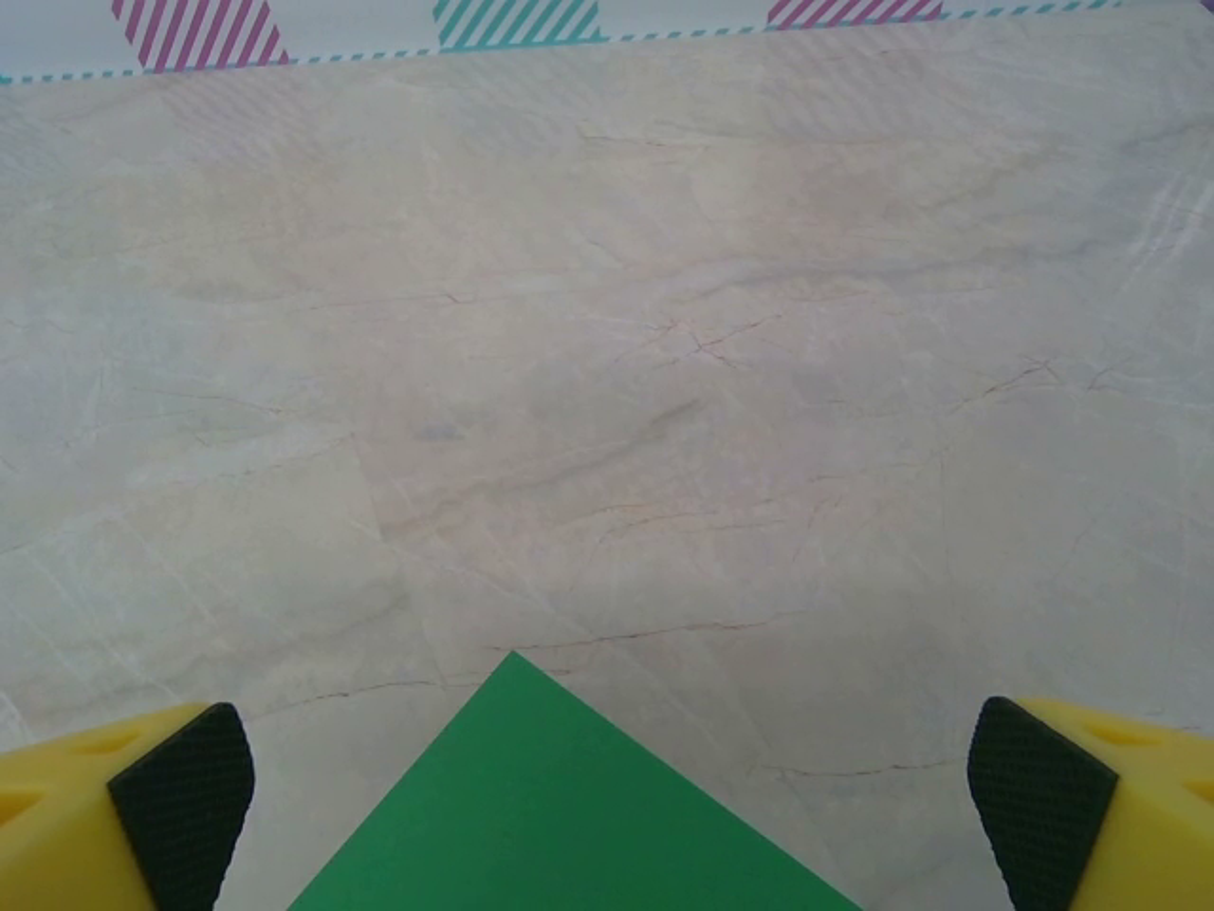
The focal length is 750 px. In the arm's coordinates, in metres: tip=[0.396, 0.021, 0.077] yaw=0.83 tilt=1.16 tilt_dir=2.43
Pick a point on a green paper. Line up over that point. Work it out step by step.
Green paper: pixel (533, 807)
Going straight down, the gripper lands at: (636, 860)
Gap right in the picture ≈ -0.020 m
Gap up in the picture ≈ 0.010 m
Picture right, in the arm's axes = (cos(yaw), sin(yaw)) = (cos(0.83), sin(0.83)) = (0.675, 0.738)
Picture up, in the arm's axes = (-sin(yaw), cos(yaw)) = (-0.738, 0.675)
Move = gap right · picture right + gap up · picture up = -0.020 · (0.675, 0.738) + 0.010 · (-0.738, 0.675) = (-0.021, -0.008) m
Goal = tip + move = (0.396, 0.021) + (-0.021, -0.008) = (0.375, 0.013) m
Distance to move = √((-0.021)² + (-0.008)²) = 0.022 m
Lined up before moving (within 0.02 m)? 0.022 ≥ 0.02, so no
